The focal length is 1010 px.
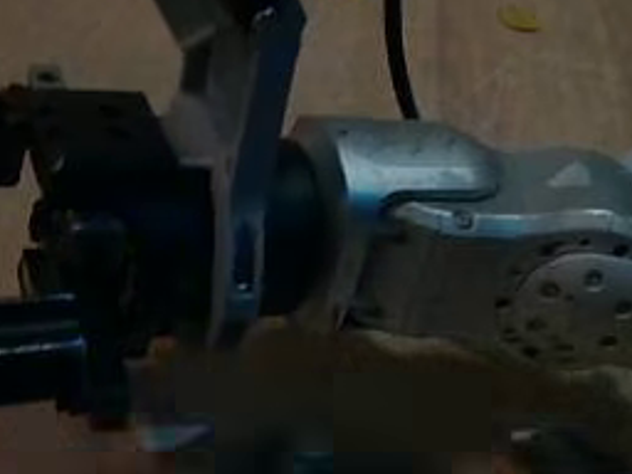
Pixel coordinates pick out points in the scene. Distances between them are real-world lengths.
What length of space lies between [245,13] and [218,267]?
0.062 meters

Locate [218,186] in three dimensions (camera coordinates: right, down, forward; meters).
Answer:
(-0.023, -0.011, 0.239)

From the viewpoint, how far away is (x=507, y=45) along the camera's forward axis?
1.749 feet

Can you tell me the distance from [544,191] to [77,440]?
0.148 meters

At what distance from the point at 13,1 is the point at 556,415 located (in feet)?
0.922

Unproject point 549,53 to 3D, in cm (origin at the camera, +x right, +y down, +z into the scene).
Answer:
(12.4, -9.7, 54.2)

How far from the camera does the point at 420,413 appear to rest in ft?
1.073

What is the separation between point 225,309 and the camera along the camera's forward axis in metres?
0.245

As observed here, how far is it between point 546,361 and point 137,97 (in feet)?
0.449

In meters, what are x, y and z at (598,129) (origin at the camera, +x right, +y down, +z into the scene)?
(0.140, -0.052, 0.500)

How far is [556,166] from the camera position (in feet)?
0.925

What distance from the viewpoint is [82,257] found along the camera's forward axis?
234 mm

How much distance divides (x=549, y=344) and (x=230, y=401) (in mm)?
99

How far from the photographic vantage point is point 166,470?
285 mm

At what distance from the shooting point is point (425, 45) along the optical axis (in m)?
0.509

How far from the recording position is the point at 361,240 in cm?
25.9

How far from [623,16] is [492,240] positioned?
1.263ft

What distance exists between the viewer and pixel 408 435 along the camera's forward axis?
0.319 metres
